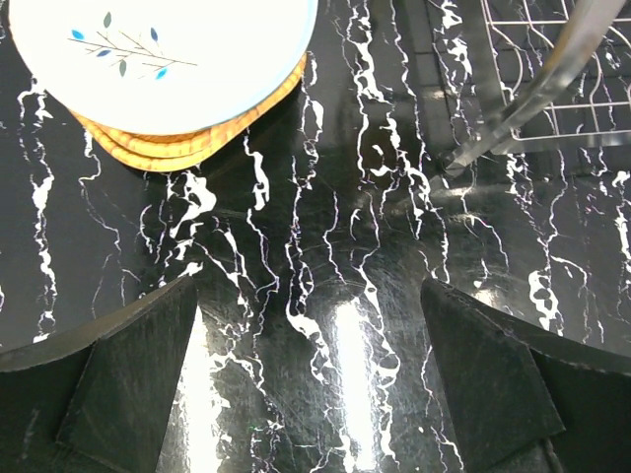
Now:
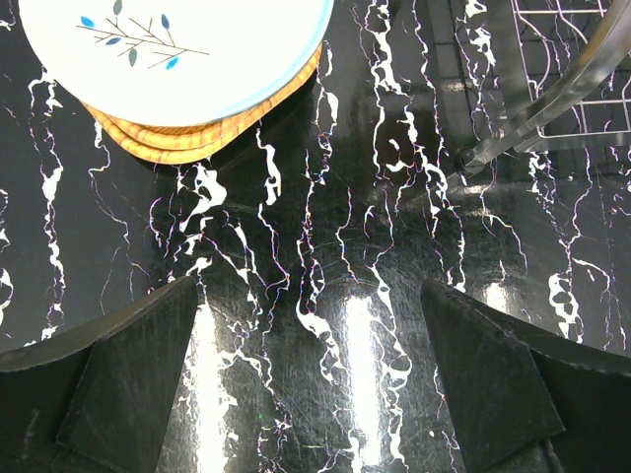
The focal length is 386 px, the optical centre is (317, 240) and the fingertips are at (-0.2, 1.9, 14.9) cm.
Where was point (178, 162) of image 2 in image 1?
[168, 169]
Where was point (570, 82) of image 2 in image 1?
[538, 86]
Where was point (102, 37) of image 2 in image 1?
[92, 50]
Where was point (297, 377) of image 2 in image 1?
[288, 378]
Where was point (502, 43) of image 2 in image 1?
[478, 53]
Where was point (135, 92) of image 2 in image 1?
[126, 101]
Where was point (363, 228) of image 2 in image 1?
[349, 230]
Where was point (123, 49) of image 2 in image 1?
[114, 61]
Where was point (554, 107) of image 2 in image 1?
[526, 110]
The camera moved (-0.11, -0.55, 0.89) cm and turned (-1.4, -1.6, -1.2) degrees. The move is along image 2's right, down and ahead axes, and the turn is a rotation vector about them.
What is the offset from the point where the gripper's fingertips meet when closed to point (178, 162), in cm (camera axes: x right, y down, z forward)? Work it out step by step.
In image 1: (168, 169)
Lens distortion: small
Without the rotation = (168, 169) rotated by (1.4, 1.6, 1.2) degrees = (181, 157)
Shift in y = 157 - 162 = -5 px, too small to triangulate
Depth ~ 29.8 cm
Right of the camera = (x - centre x) * depth / focal length = (178 - 317) * 29.8 / 386 = -10.7 cm
Down from the camera = (y - centre y) * depth / focal length = (162 - 240) * 29.8 / 386 = -6.0 cm
From the fingertips = (right, down, depth) - fingertips = (-10.7, -6.0, 29.8) - (-0.2, 1.9, 14.9) = (-10.5, -7.9, 14.9) cm
If I closed now, would that point be between the fingertips? no
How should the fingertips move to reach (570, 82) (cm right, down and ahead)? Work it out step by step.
In image 1: (538, 86)
Lens distortion: small
Without the rotation = (538, 86) rotated by (1.4, 1.6, 1.2) degrees = (558, 77)
Shift in x = 558 - 570 = -12 px
Pixels from centre = 558 - 317 = 241 px
Depth = (focal length * move right - pixels from centre * move ahead) / shift = (386 * (-0.11) - 241 * 0.89) / (-12) = (-42.46 - 214.49) / (-12) = -256.95 / (-12) = 21.4 cm
Right of the camera ~ 14.3 cm
Down from the camera ~ -8.9 cm
From the fingertips = (right, down, depth) - fingertips = (14.3, -8.9, 21.4) - (-0.2, 1.9, 14.9) = (14.5, -10.8, 6.5) cm
If I closed now, would that point be between the fingertips? no
